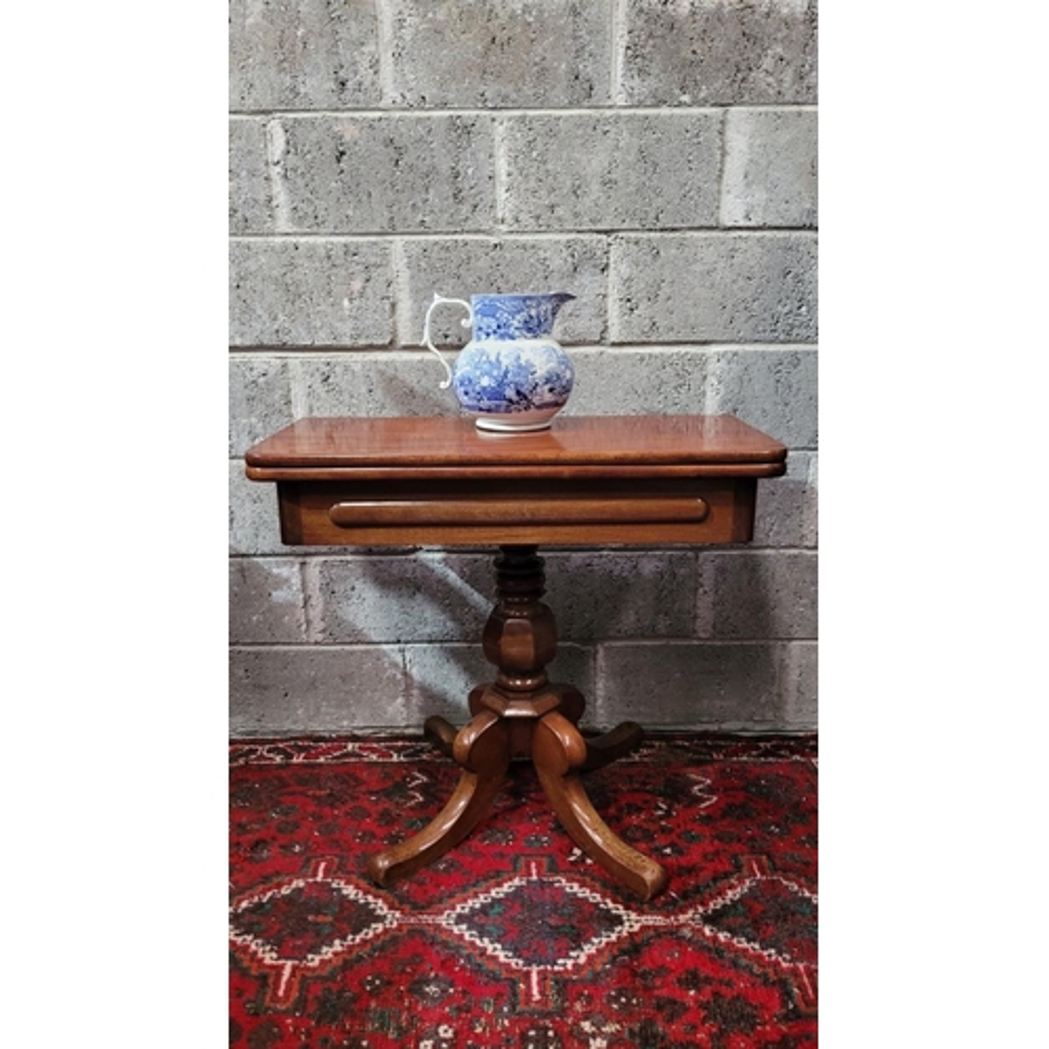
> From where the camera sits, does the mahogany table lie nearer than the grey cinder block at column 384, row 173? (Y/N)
Y
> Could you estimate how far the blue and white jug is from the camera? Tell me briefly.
About 242 cm.
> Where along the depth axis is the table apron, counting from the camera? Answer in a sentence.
The camera is 232 cm from the table apron.
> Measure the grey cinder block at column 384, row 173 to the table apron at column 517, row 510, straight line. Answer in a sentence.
My estimate is 85 cm.
